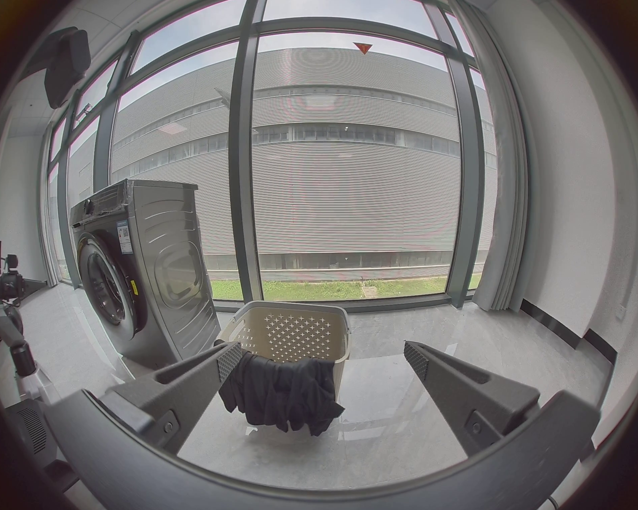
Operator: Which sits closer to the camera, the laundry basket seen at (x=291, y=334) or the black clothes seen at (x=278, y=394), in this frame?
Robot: The black clothes.
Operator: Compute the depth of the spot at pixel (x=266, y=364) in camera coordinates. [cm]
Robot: 38.8 centimeters.
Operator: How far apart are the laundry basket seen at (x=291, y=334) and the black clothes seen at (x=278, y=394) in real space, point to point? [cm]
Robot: 28.8 centimeters.
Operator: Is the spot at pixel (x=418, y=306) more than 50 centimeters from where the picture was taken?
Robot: Yes.
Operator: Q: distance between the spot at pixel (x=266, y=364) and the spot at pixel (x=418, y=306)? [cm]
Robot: 116.5 centimeters.
